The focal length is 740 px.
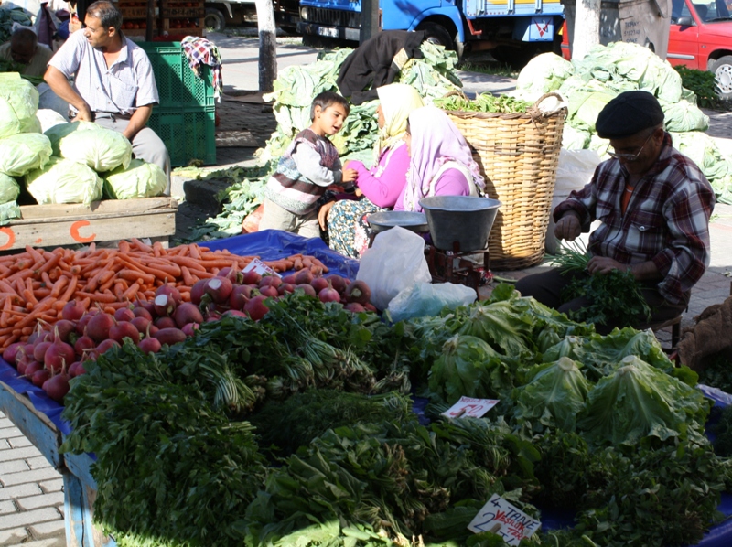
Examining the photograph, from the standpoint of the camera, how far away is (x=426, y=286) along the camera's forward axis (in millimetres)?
3422

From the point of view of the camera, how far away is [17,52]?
7934 mm

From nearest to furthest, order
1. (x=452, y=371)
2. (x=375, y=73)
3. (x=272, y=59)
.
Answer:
(x=452, y=371) → (x=375, y=73) → (x=272, y=59)

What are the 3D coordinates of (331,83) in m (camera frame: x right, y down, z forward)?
(-0.37, -2.02, 7.90)

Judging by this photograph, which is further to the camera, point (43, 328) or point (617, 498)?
point (43, 328)

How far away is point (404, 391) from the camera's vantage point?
8.43ft

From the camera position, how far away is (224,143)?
10.0 m

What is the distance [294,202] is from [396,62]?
2645mm

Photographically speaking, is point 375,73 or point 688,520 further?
point 375,73

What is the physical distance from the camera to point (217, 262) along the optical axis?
13.3 ft

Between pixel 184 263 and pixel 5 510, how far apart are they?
1.46 metres

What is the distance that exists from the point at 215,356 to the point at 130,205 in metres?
3.40

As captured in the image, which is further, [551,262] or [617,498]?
[551,262]

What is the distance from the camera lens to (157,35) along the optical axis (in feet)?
32.9

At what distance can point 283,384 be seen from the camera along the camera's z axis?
2.47 m

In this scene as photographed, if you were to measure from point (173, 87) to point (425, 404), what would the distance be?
6881 mm

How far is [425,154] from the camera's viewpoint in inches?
196

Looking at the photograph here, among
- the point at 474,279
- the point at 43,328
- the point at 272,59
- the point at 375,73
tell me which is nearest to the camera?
the point at 43,328

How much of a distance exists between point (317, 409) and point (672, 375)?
4.11 ft

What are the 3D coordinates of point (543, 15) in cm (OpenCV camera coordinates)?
(350, -508, 1455)

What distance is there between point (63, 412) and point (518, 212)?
401 cm

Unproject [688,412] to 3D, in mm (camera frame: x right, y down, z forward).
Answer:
(982, 422, 2256)

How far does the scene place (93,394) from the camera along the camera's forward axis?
227 centimetres
